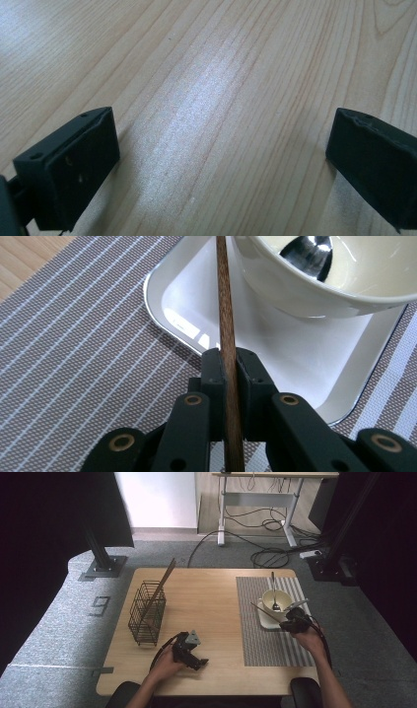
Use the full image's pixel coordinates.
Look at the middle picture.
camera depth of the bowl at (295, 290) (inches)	3.9
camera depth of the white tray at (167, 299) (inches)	6.0
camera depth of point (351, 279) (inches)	5.9
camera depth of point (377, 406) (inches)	5.8
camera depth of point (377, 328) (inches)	5.9
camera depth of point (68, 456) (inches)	5.1
